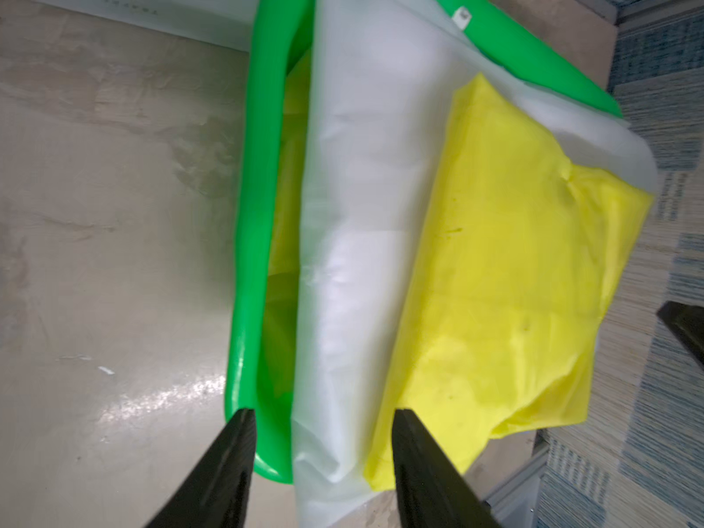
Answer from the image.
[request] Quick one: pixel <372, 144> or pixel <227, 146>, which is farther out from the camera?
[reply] Pixel <227, 146>.
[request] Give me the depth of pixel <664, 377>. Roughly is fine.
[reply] 20 in.
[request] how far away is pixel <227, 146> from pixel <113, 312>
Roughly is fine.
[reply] 5 in.
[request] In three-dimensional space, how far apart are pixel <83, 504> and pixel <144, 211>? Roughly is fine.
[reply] 8 in.
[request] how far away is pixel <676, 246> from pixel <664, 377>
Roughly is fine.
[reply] 8 in.
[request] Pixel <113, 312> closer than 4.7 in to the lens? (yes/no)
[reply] No.
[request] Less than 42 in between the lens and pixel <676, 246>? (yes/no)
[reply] Yes.
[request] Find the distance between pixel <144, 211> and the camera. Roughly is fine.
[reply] 7 in.
